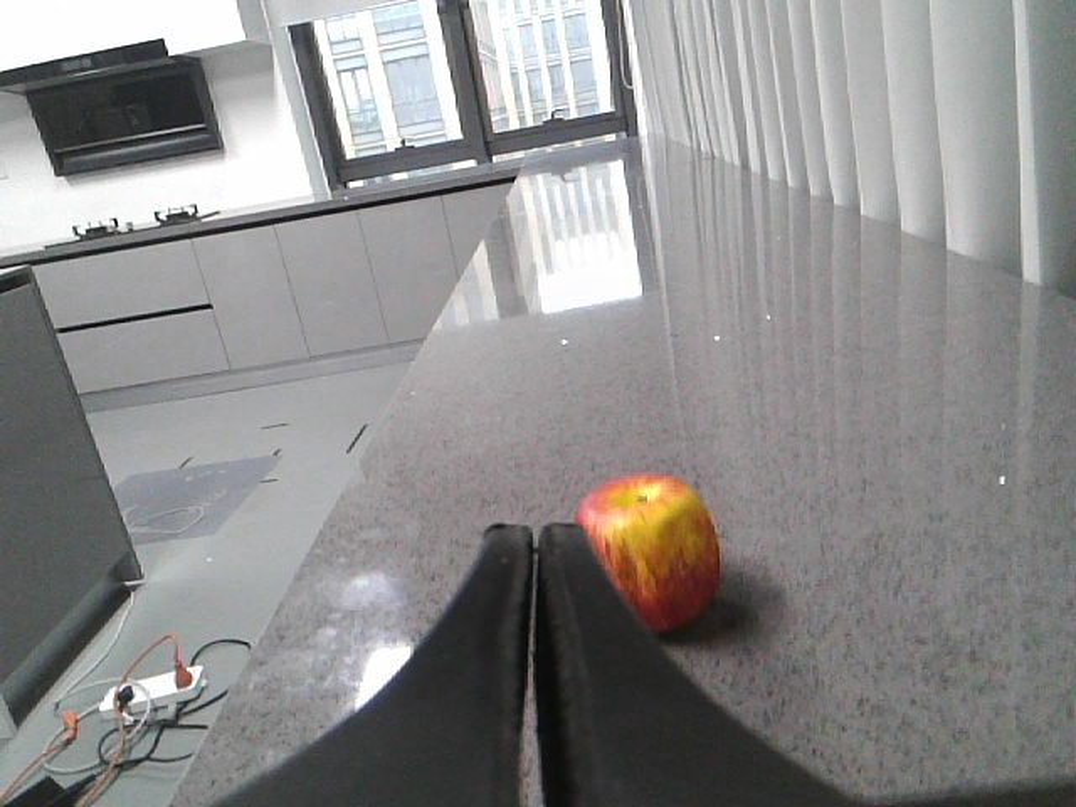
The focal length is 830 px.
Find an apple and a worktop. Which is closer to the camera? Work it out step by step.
Apple: pixel (651, 548), depth ≈ 39.0 cm
Worktop: pixel (873, 503), depth ≈ 49.7 cm
Depths: 39.0 < 49.7
Answer: apple
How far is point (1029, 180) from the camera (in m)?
0.793
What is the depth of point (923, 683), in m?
0.352
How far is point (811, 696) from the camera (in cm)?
35.7
